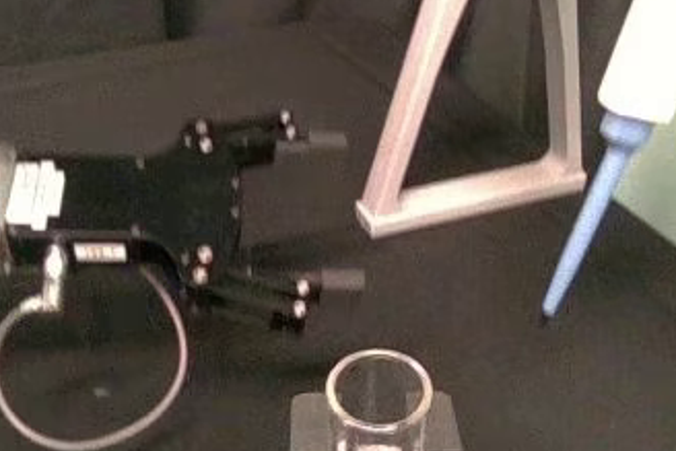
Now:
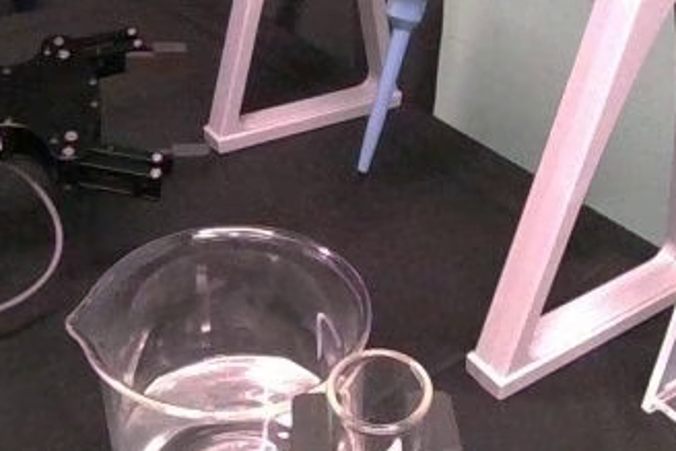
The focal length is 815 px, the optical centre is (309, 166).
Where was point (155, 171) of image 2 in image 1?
[299, 305]
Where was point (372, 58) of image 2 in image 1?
[555, 134]
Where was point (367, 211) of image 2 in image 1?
[542, 332]
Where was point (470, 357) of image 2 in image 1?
out of view
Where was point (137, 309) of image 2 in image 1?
out of view
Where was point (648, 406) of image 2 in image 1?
out of view
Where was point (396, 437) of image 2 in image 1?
moved
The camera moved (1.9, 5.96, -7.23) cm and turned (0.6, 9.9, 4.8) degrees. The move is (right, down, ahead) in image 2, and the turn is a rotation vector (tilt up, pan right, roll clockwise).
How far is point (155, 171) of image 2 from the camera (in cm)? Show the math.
Same point in image 1: (299, 305)
Lens distortion: small
Without the rotation = (299, 305) rotated by (-0.6, -9.9, -4.8) degrees = (169, 322)
Parallax in y = 322 - 171 = 151 px
Pixels from centre = 322 - 166 = 156 px
Depth = (focal length * move down - pixels from centre * move ahead) / parallax = (815 * 5.96 - 156 * (-7.23)) / 151 = (4857.4 - (-1127.88)) / 151 = 5985.28 / 151 = 39.6 cm
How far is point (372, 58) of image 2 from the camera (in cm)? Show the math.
Same point in image 1: (555, 134)
Lens distortion: small
Without the rotation = (555, 134) rotated by (-0.6, -9.9, -4.8) degrees = (405, 130)
Parallax in y = 130 - 58 = 72 px
Pixels from centre = 130 - 166 = -36 px
Depth = (focal length * move down - pixels from centre * move ahead) / parallax = (815 * 5.96 - (-36) * (-7.23)) / 72 = (4857.4 - 260.28) / 72 = 4597.12 / 72 = 63.8 cm
